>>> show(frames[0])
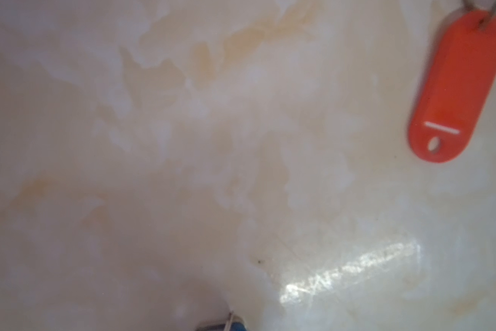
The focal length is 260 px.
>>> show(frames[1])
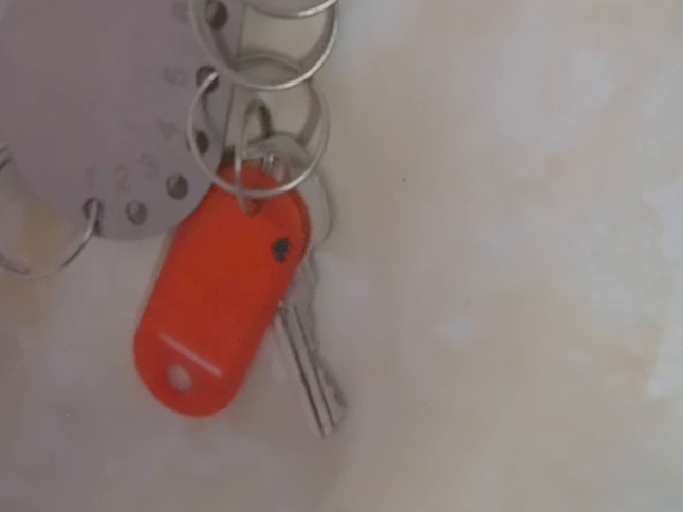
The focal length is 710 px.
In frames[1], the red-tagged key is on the left.
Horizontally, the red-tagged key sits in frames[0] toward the right.
